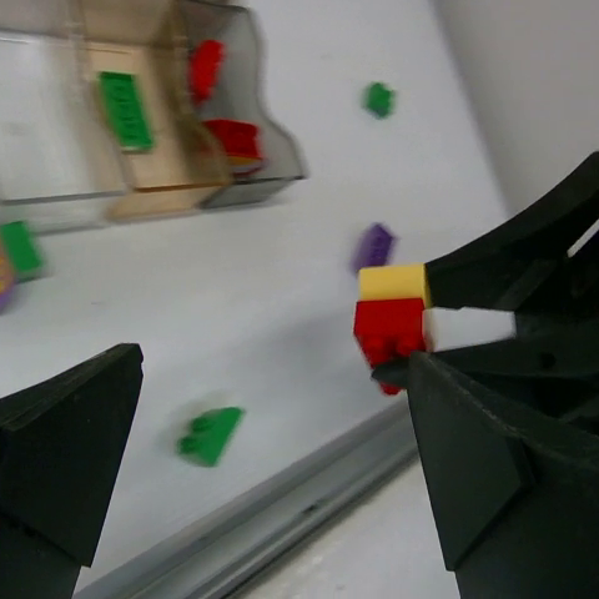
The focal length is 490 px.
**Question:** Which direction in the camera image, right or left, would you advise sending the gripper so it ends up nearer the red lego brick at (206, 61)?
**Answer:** left

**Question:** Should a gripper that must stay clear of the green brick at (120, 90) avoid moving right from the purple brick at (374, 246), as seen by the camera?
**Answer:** no

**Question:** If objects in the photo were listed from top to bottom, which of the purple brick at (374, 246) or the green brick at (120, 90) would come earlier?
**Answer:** the green brick

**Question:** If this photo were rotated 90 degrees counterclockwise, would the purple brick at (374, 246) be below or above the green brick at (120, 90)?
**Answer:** above

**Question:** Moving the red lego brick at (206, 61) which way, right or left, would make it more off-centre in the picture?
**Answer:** left

